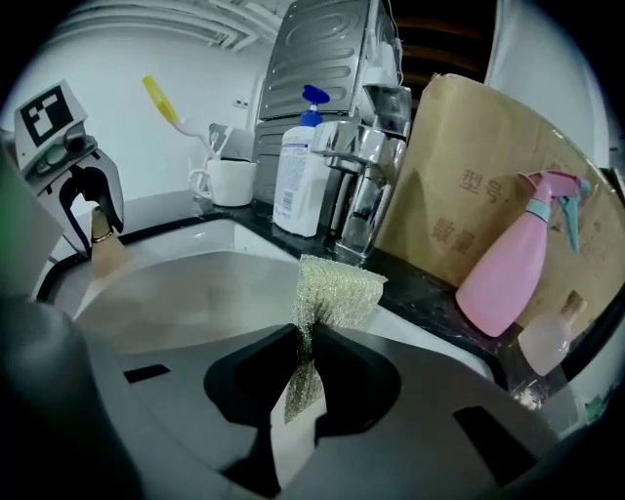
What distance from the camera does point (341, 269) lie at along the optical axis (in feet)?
0.381

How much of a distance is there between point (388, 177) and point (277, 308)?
7.10 inches

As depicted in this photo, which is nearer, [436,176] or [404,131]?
[404,131]

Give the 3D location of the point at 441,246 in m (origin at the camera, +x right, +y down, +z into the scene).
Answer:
(0.186, -0.005, 0.168)

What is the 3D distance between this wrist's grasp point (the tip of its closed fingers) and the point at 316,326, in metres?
0.014

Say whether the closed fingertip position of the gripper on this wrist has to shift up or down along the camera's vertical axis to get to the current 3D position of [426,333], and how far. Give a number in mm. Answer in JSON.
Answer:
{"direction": "down", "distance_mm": 30}

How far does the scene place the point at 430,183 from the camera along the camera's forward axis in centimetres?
15.3

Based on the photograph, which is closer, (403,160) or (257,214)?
(403,160)

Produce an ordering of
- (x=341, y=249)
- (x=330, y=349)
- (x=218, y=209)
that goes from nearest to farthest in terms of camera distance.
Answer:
(x=330, y=349), (x=341, y=249), (x=218, y=209)

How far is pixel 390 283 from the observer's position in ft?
0.511

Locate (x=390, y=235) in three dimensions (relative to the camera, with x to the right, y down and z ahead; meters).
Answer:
(0.128, -0.022, 0.219)

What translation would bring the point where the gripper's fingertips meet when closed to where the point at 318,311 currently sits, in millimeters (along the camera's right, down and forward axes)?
(14, -6, 1)

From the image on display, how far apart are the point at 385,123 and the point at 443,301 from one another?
0.707ft

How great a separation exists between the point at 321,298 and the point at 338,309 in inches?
0.63

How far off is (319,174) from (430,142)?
0.157 meters

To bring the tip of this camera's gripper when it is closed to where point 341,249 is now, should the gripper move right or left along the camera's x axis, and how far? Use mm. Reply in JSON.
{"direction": "right", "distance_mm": 49}

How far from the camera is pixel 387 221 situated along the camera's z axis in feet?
0.718

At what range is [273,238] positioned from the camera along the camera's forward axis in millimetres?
203

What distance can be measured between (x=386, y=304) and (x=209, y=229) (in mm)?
285

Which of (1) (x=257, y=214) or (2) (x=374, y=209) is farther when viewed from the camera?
(1) (x=257, y=214)

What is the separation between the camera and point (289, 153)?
17.3cm

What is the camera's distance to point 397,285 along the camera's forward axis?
154mm

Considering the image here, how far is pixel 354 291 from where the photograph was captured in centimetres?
11.2

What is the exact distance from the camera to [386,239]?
22.5cm

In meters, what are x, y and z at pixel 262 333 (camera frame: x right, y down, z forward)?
(-0.032, 0.055, 0.087)

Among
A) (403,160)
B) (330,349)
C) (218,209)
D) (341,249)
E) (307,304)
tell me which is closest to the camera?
(330,349)

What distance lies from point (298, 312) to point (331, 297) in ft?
0.092
